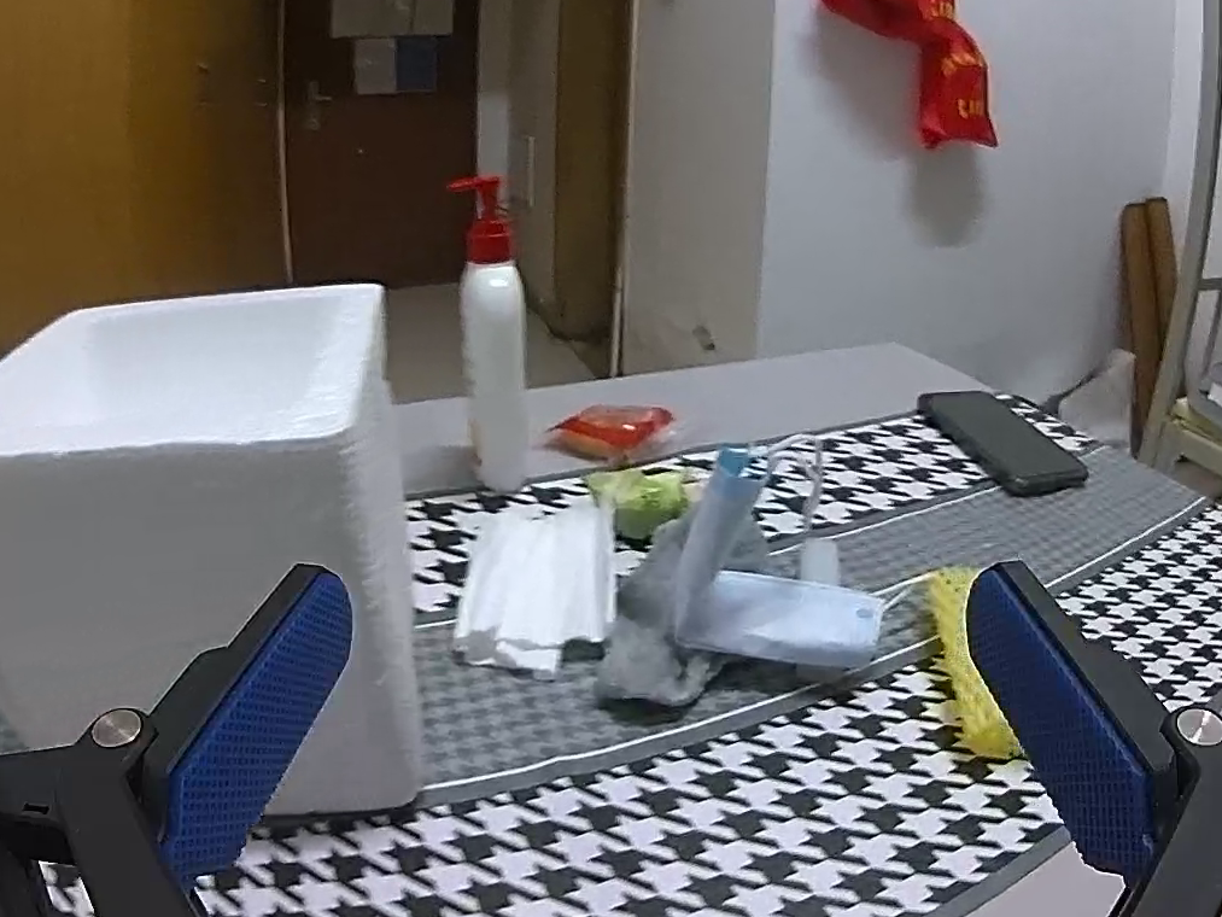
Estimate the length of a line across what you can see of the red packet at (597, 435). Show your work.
Real size ≈ 8.5 cm
Endpoints: (547, 434), (664, 437)
Size in pixels = √((664 - 547)² + (437 - 434)²) = 117 px
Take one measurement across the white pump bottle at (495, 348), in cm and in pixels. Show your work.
Real size ≈ 20.0 cm
Endpoints: (483, 174), (505, 490)
Size in pixels = √((505 - 483)² + (490 - 174)²) = 317 px
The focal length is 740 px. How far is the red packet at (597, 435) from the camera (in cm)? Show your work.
Depth = focal length × real size / size in pixels = 740 × 8.5 / 117 = 53.8 cm
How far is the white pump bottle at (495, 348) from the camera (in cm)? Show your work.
Depth = focal length × real size / size in pixels = 740 × 20.0 / 317 = 46.7 cm
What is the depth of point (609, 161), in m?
2.896
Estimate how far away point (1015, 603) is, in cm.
9.2
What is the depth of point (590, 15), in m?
2.696
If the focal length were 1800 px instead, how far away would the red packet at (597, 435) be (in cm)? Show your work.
Depth = focal length × real size / size in pixels = 1800 × 8.5 / 117 = 130.8 cm
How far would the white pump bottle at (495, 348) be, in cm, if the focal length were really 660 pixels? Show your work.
Depth = focal length × real size / size in pixels = 660 × 20.0 / 317 = 41.6 cm
